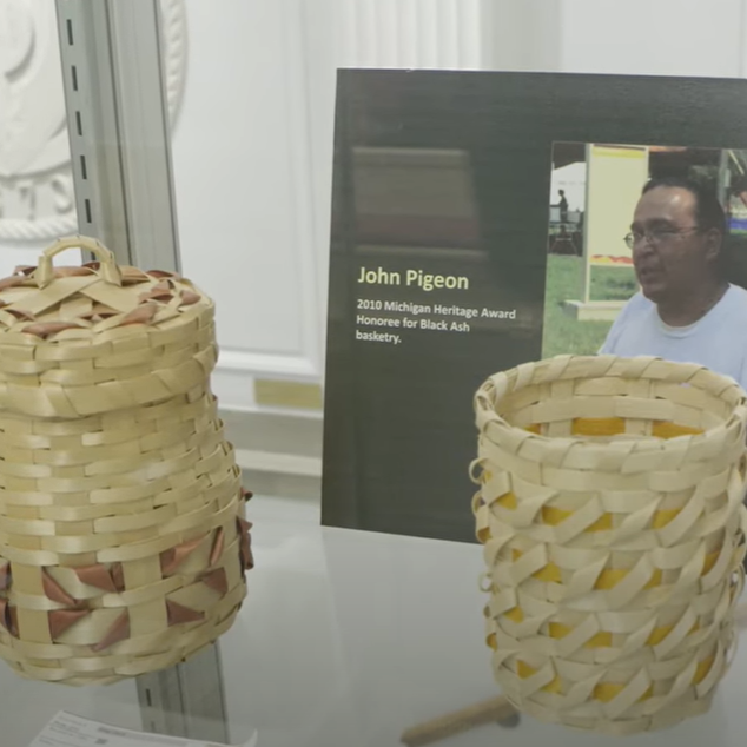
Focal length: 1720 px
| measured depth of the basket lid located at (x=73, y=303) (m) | 0.896 |
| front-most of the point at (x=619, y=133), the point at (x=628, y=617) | point at (x=628, y=617) |
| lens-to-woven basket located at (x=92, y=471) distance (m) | 0.882 |
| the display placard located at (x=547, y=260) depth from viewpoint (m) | 1.006 |
